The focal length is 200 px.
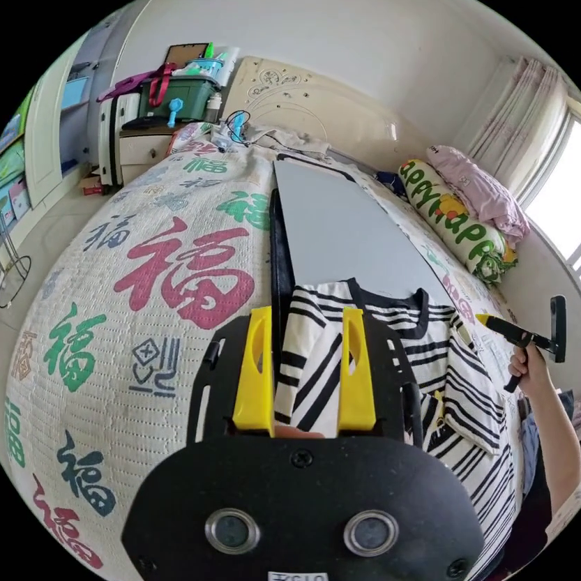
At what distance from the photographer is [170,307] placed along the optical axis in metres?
0.279

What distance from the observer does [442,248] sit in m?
1.026

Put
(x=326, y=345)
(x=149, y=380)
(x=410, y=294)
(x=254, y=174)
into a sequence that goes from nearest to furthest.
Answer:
(x=149, y=380)
(x=326, y=345)
(x=410, y=294)
(x=254, y=174)

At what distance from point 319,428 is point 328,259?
34.8 cm

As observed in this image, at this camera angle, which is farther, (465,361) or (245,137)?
(245,137)

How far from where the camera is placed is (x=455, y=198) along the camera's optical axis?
1066mm

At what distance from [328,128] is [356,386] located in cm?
214.4

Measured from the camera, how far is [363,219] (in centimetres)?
69.5

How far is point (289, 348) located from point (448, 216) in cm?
154.3

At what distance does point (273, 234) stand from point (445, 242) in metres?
1.353

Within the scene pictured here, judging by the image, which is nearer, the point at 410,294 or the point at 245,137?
the point at 410,294

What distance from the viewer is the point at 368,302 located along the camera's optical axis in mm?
380

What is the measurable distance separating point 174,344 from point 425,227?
1.574 m

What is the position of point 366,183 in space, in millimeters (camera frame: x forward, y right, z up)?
(1292, 557, 822)

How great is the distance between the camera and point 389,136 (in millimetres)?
1531

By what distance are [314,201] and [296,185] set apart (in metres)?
0.142

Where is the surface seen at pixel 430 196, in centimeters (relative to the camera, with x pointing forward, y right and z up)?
(122.9, 110.9, 78.7)

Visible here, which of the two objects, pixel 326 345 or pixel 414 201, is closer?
pixel 326 345

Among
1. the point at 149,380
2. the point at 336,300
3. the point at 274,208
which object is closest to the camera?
the point at 149,380

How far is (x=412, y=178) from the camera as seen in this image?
4.563 ft

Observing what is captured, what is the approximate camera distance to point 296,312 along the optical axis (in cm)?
27.8

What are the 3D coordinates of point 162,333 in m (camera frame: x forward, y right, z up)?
(0.247, -0.188, -0.059)

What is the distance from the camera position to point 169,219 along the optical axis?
0.417 meters
